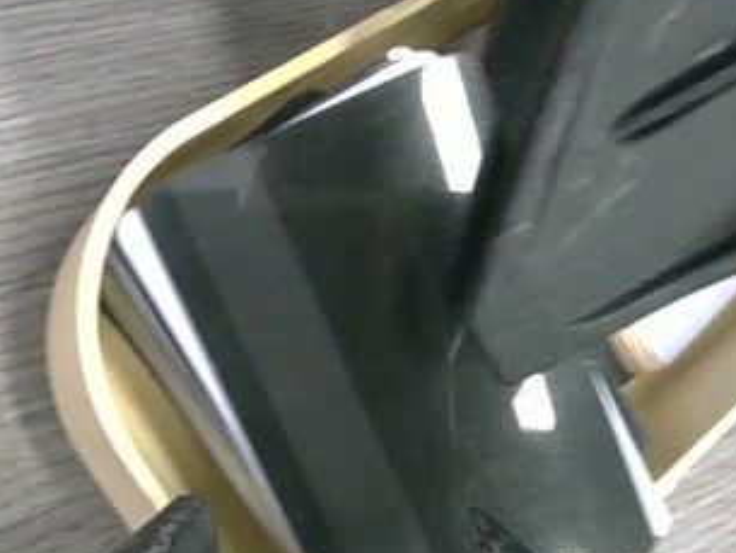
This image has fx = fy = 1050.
Q: Measure how far the surface at 66,131 and the surface at 452,271 are from each other. I need it in cm. A rough figure will do. Say it as you would aloud.
A: Eight centimetres
Q: distance from the surface at 667,276 to the surface at 285,455? I need it in cm. A rough figure will do. Say it as you would aloud.
A: Six centimetres
Q: Can you see whether the surface at 667,276 or the surface at 452,271 is farther from the camera?
A: The surface at 452,271
Q: Can you tell me whether the surface at 585,150 or the surface at 558,411 is closer to the camera?
A: The surface at 585,150
